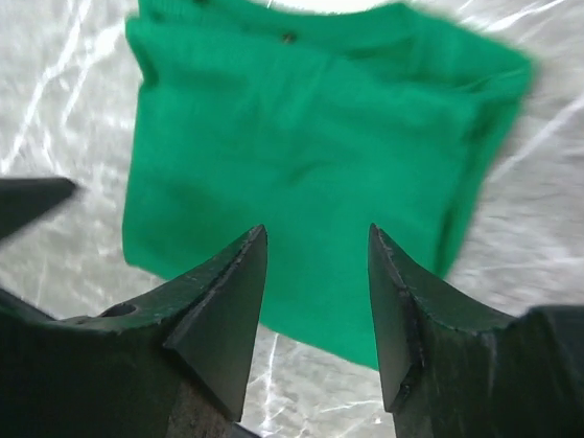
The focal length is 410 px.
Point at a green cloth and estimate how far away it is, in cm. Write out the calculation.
Pixel: (313, 127)
Edge pixels: (143, 82), (468, 221)
Apparent size = √((468 − 143)² + (221 − 82)²) = 353 px
Actual size ≈ 22.7 cm
Distance = focal length × actual size ÷ apparent size = 410 × 22.7 ÷ 353 = 26.4 cm
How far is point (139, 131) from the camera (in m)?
0.289
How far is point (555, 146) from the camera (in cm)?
23.0
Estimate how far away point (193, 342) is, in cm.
7.3
